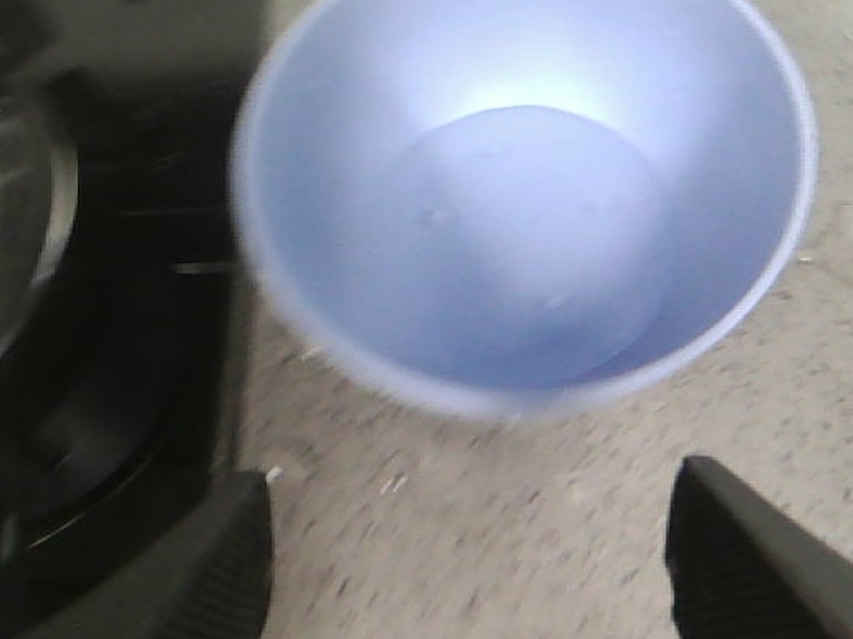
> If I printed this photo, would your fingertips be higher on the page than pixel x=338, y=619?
yes
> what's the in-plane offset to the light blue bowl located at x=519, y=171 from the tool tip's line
1.8 cm right and 1.4 cm up
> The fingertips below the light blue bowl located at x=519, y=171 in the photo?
yes
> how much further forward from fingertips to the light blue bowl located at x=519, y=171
18.5 cm
